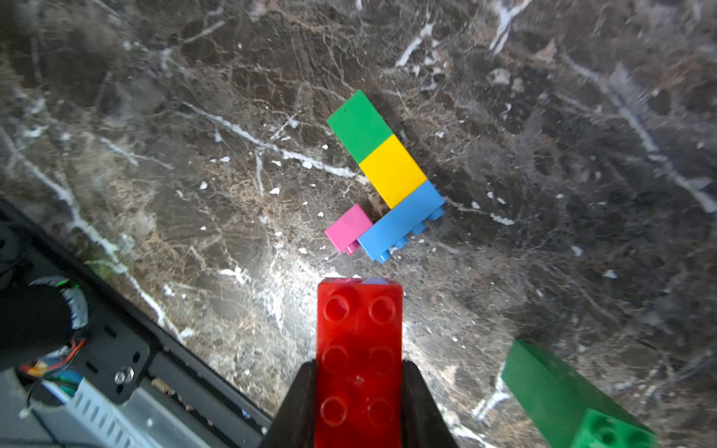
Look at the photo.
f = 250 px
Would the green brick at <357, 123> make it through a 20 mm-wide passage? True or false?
False.
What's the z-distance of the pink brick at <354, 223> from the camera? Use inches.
Approximately 7.2 in.
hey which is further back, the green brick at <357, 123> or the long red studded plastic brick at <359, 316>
The green brick.
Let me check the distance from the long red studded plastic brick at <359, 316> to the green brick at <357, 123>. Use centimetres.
Approximately 13.6 cm.
